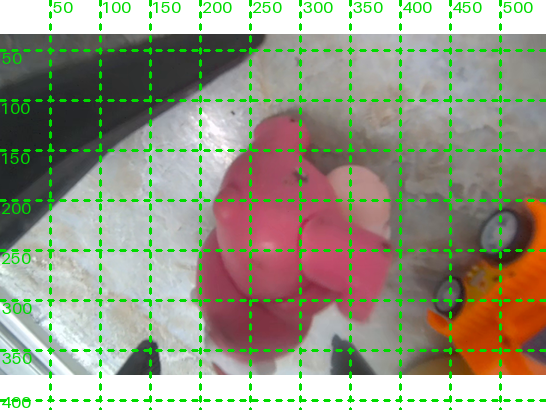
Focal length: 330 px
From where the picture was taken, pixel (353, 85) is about 8.5cm away.
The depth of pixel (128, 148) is 10.2cm.
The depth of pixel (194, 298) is 12.6cm.
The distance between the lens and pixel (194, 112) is 9.4cm.
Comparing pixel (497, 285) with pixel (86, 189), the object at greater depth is pixel (86, 189).
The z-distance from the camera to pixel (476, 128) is 8.6cm.
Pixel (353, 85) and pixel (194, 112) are 4.5cm apart.
